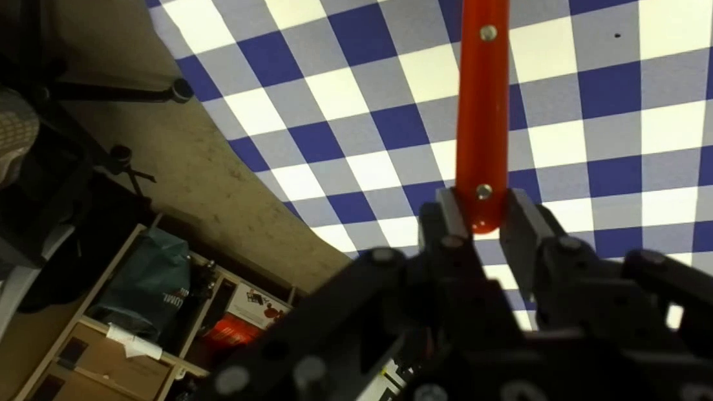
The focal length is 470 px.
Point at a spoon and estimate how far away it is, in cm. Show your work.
Pixel: (484, 85)
Edge pixels: (459, 84), (508, 85)
Span in the image = sqrt((508 - 459)^2 + (85 - 84)^2) = 49 px
Physical span: about 1.5 cm
Distance = focal length * physical span / span in the image = 470 * 1.5 / 49 = 14.4 cm
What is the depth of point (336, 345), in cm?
9.5
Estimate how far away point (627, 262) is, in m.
0.122
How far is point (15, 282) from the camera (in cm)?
114.3
